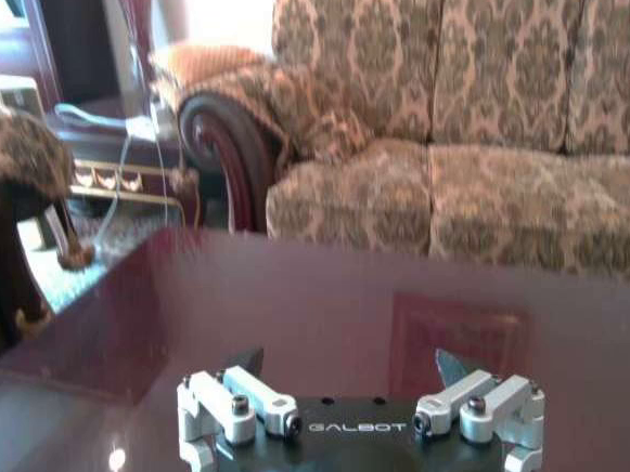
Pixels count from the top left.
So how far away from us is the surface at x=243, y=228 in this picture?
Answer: 124.9 centimetres
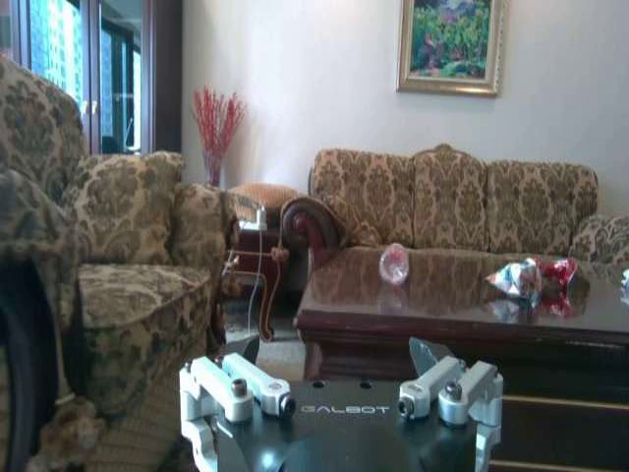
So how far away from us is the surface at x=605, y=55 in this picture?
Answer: 244.9 centimetres
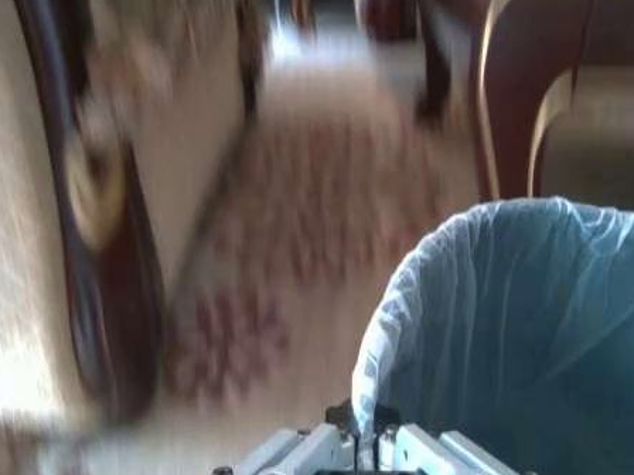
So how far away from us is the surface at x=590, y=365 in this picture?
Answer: 22.5 centimetres
